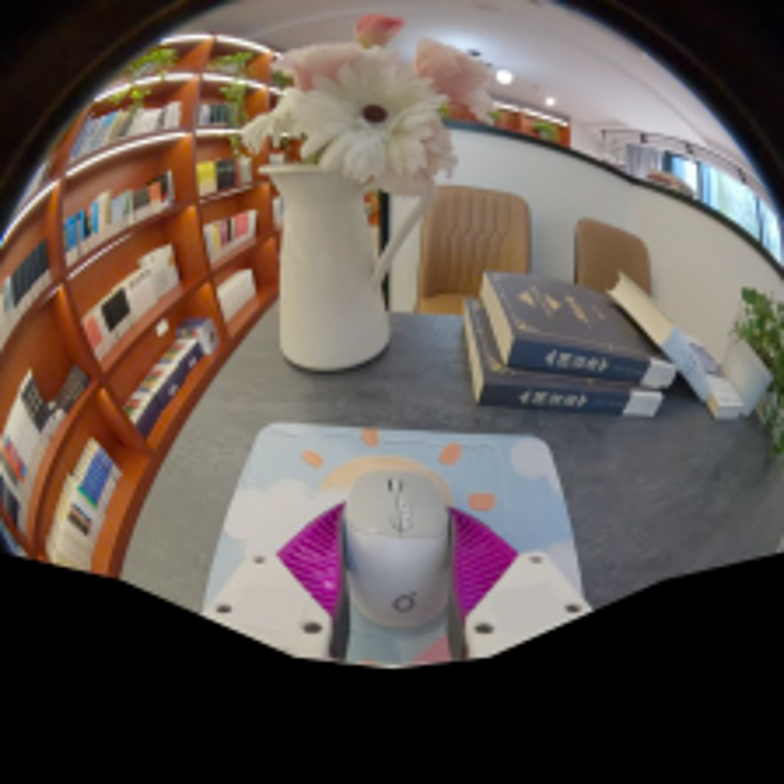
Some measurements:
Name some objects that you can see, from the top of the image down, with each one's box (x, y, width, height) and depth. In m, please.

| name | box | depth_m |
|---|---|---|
| white pitcher vase | [259, 164, 175, 207] | 0.285 |
| brown leather chair | [416, 186, 116, 129] | 0.982 |
| brown leather chair | [574, 220, 77, 74] | 0.732 |
| dark blue hardcover book | [480, 273, 196, 115] | 0.269 |
| dark blue hardcover book | [462, 298, 200, 118] | 0.263 |
| light blue mouse pad | [206, 424, 375, 241] | 0.224 |

